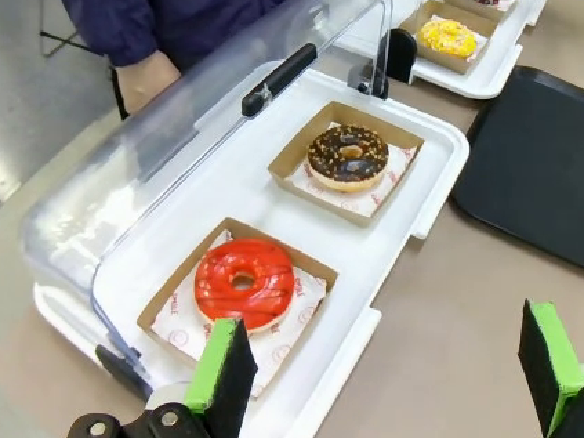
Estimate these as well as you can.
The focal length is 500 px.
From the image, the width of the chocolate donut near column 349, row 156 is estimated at 90 millimeters.
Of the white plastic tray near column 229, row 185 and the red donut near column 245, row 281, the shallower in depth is the red donut.
